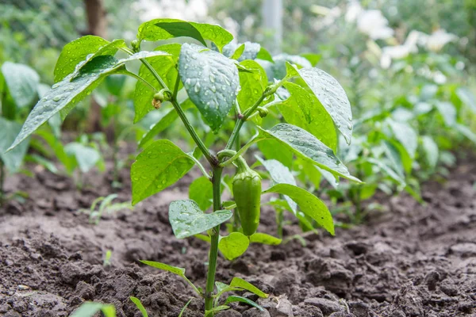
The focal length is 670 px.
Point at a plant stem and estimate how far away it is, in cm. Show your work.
Position in the image: (214, 242)
Edge pixels: (209, 309), (219, 166)
Size in the image = sqrt((219 - 209)^2 + (309 - 166)^2) = 143 px
Real size ≈ 17.4 cm
Distance = focal length * real size / size in the image = 670 * 17.4 / 143 = 81.5 cm
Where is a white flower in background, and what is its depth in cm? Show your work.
Position in the image: (374, 24)
Edge pixels: (358, 14), (391, 36)
Size in the image = sqrt((391 - 358)^2 + (36 - 14)^2) = 40 px
Real size ≈ 12.8 cm
Distance = focal length * real size / size in the image = 670 * 12.8 / 40 = 214.4 cm
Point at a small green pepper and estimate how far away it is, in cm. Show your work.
Position in the image: (247, 196)
Edge pixels: (240, 156), (251, 234)
Size in the image = sqrt((251 - 240)^2 + (234 - 156)^2) = 79 px
Real size ≈ 8.9 cm
Distance = focal length * real size / size in the image = 670 * 8.9 / 79 = 75.5 cm
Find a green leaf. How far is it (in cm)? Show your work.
Position in the image: (67, 94)
Edge pixels: (9, 149), (113, 57)
Size in the image = sqrt((113 - 9)^2 + (149 - 57)^2) = 139 px
Real size ≈ 14.6 cm
Distance = focal length * real size / size in the image = 670 * 14.6 / 139 = 70.4 cm
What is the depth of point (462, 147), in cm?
235.1
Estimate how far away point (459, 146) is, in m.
2.338
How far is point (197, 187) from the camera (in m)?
0.932
